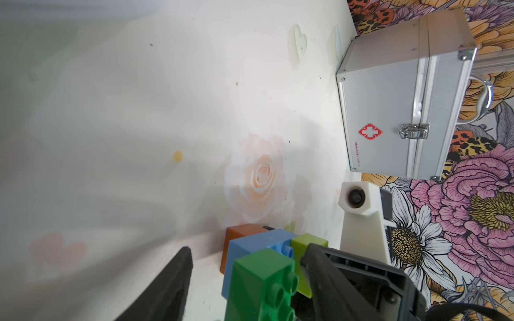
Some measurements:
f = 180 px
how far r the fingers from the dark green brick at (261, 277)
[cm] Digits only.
1.6

